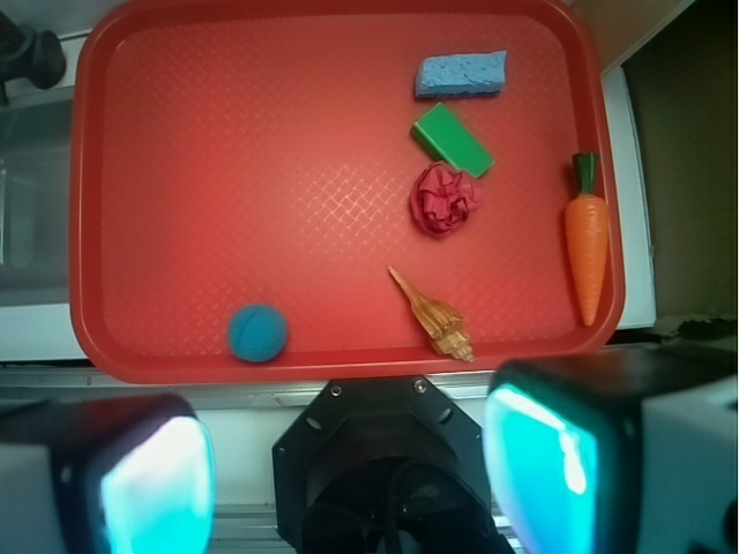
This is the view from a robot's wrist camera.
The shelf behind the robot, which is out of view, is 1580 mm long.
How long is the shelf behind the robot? 1580 mm
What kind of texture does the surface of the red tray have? It has a fine crisscross, diamond-like texture.
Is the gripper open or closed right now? The gripper is open, with its two fingers spread well apart.
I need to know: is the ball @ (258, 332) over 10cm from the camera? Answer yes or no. yes
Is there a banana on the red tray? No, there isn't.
